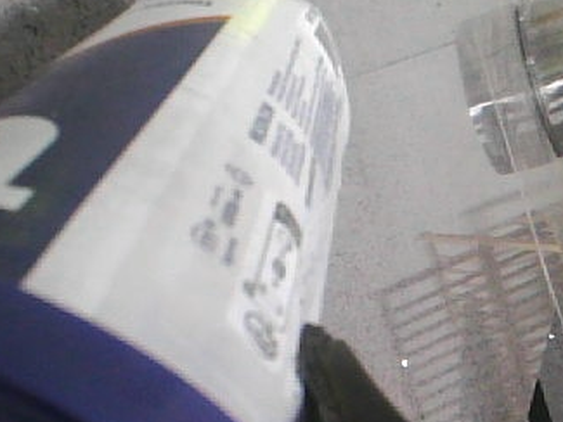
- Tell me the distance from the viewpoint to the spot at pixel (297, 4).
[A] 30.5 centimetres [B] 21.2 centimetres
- B
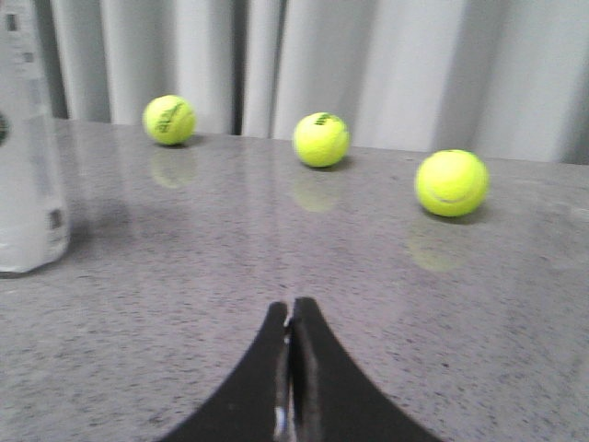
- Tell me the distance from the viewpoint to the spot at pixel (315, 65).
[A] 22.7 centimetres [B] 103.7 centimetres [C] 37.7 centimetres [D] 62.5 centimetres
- D
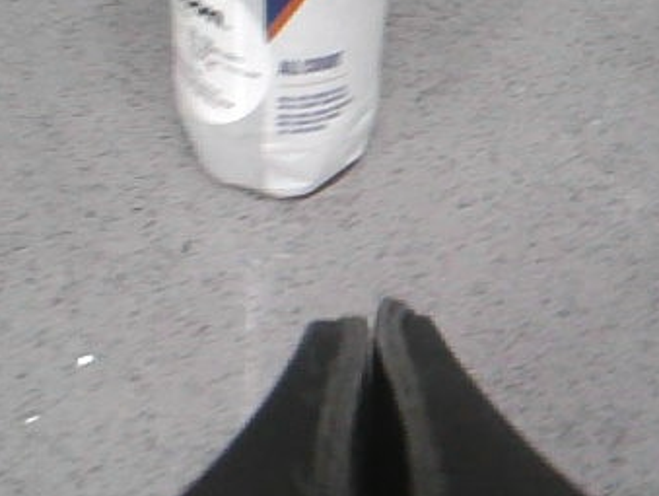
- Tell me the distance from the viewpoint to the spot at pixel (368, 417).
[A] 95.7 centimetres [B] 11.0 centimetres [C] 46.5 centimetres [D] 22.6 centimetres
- B
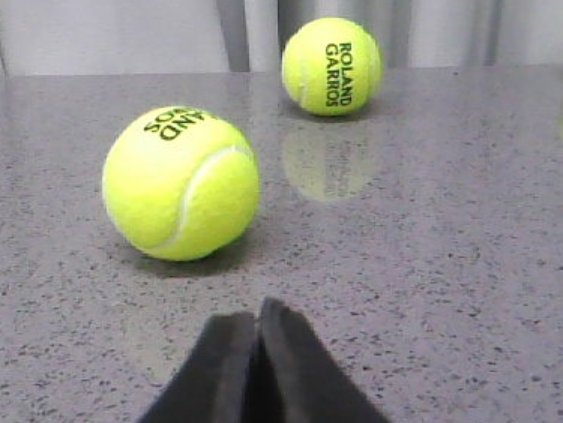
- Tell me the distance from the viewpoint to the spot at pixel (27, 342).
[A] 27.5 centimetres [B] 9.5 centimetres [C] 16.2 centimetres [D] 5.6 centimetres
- A
